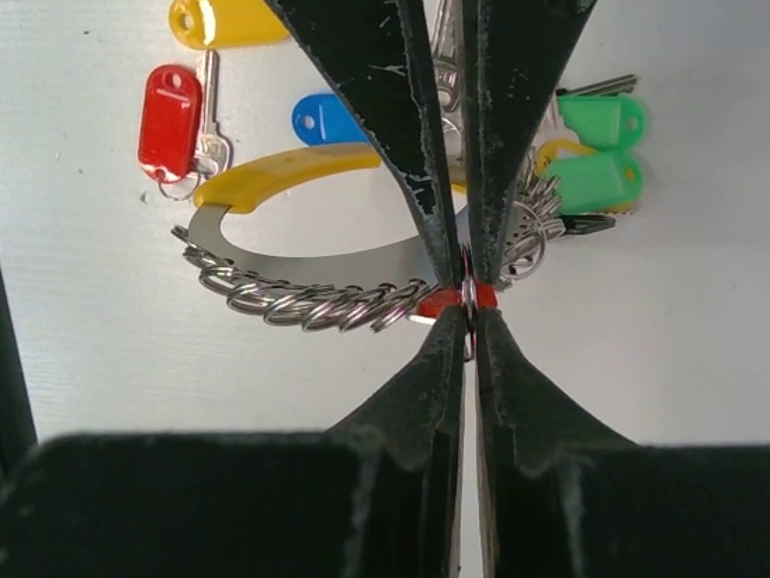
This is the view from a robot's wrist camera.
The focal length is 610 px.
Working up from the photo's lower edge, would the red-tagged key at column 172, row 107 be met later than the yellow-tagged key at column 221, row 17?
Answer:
No.
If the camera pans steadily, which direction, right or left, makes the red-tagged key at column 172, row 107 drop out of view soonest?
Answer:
Right.
